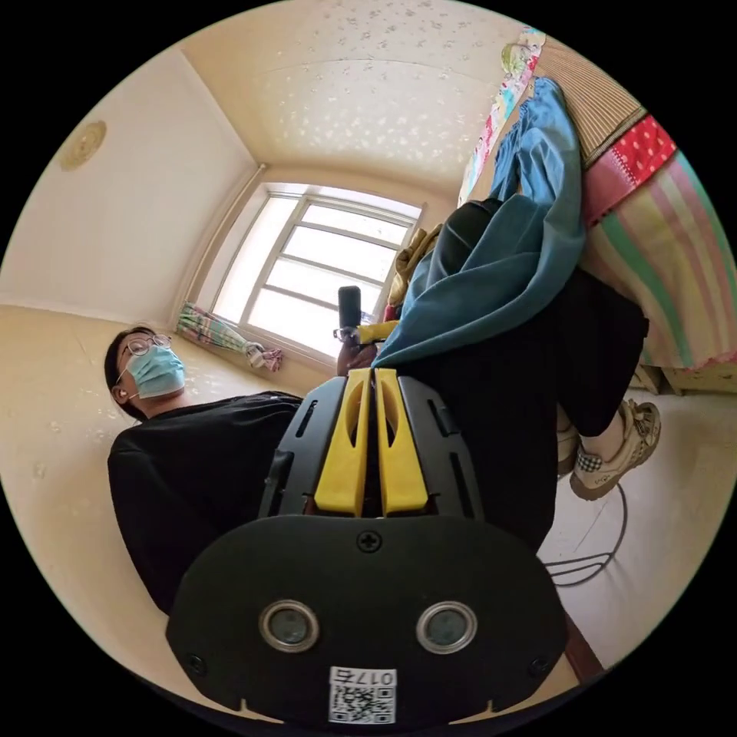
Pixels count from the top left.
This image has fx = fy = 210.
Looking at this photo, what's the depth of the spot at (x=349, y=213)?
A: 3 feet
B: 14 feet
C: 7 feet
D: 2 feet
C
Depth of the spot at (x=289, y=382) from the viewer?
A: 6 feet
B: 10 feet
A
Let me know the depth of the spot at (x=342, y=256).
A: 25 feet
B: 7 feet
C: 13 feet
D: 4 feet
B
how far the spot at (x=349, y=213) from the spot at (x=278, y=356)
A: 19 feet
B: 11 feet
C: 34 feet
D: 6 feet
D
